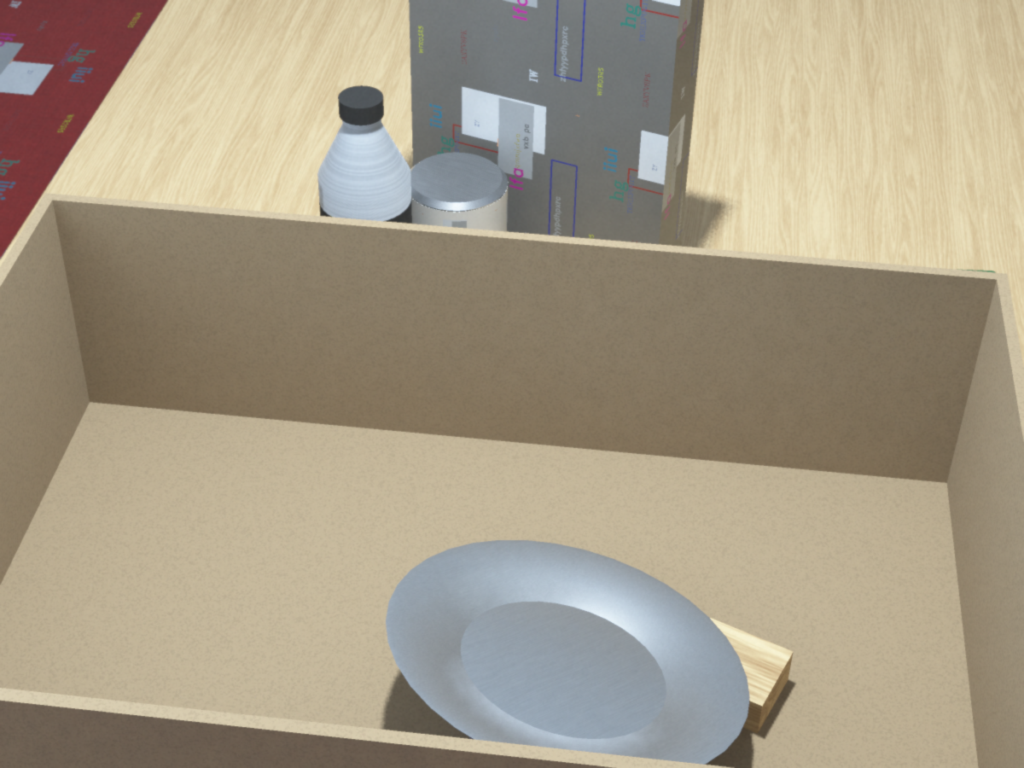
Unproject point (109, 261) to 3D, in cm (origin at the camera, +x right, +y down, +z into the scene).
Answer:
(-26.0, -7.9, 109.7)

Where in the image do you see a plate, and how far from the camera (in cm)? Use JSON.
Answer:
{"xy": [566, 653], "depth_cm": 95.2}

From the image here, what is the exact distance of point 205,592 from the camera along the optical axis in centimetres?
104.1

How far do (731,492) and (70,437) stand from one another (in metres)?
0.44

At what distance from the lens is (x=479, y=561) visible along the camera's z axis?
3.262ft

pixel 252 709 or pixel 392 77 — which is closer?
pixel 252 709

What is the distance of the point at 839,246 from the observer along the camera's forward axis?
134.5cm

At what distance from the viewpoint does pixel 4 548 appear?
104.5 centimetres

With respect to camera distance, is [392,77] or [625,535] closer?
[625,535]

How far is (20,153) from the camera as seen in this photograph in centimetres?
287.0

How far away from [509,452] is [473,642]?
0.744ft

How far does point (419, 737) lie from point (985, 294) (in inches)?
18.93

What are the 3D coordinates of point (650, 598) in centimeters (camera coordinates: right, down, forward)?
(8.2, 12.7, 100.3)

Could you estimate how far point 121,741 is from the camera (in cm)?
77.0

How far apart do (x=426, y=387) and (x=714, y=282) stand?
0.21 m

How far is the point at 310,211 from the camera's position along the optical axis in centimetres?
137.0

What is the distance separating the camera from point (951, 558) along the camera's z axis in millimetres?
1075
